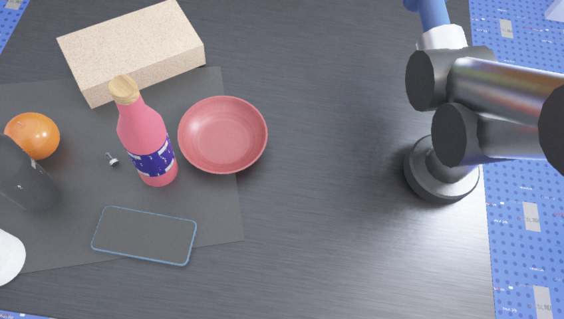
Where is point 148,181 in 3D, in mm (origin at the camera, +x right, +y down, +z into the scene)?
(-205, 33, 643)

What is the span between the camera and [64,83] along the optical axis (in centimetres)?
72.7

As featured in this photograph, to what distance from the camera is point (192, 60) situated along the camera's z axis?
2.440ft

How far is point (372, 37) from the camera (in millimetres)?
838

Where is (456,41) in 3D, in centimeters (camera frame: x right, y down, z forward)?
(25.2, -17.1, 60.4)

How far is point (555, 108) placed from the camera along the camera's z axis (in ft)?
1.293

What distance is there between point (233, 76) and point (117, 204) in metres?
0.302

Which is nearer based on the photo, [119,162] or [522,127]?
[522,127]

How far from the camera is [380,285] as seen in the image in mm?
628

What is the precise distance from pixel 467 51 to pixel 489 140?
151 mm

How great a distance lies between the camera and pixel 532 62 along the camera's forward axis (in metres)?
1.897

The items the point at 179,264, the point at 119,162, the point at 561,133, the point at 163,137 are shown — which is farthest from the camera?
the point at 119,162

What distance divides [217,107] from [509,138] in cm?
44.3

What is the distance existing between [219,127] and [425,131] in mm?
367

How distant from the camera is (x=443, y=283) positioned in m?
0.638

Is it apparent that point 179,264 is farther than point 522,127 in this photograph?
Yes

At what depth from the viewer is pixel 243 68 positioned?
77.7cm
